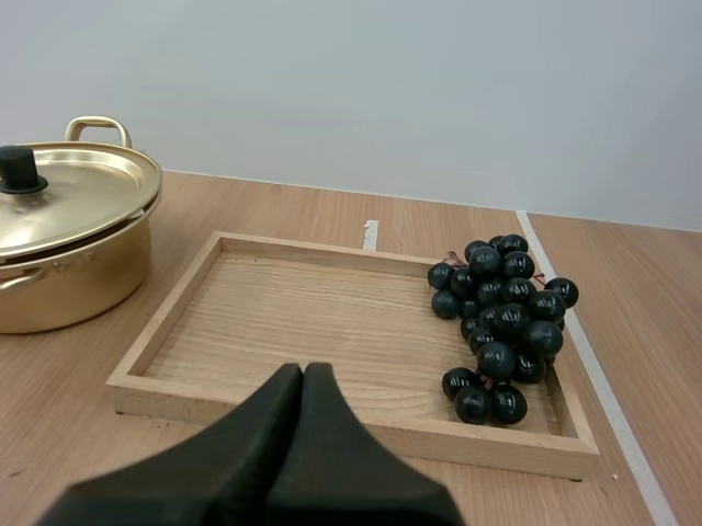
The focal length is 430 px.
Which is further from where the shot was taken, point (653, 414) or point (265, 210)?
point (265, 210)

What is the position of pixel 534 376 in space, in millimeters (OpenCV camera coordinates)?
(103, 62, 241)

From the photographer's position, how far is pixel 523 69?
0.391 metres

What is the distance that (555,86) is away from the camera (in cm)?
39.7

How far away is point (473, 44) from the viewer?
1.257 feet

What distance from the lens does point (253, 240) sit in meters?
0.347

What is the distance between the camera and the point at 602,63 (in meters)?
0.381

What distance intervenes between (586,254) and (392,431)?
0.982 feet

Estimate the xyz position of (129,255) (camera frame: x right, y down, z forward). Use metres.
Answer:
(-0.155, -0.008, 0.294)

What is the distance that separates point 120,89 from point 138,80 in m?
0.025

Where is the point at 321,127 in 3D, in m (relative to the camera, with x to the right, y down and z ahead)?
(-0.033, -0.146, 0.444)

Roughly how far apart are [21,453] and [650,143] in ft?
1.817

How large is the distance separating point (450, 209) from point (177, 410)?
34.3 centimetres

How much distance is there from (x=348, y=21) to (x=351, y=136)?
0.351 feet

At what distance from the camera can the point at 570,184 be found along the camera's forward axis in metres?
0.453

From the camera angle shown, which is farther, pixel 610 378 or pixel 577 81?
pixel 577 81

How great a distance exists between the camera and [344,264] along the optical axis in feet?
1.143

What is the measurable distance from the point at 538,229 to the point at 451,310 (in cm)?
20.3

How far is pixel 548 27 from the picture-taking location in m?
0.369

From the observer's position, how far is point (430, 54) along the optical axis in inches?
15.42

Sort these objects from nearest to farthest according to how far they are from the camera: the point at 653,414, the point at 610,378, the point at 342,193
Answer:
the point at 653,414, the point at 610,378, the point at 342,193

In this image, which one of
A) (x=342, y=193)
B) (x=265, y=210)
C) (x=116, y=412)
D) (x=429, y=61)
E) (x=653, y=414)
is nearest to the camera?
(x=116, y=412)

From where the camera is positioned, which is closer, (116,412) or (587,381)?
(116,412)
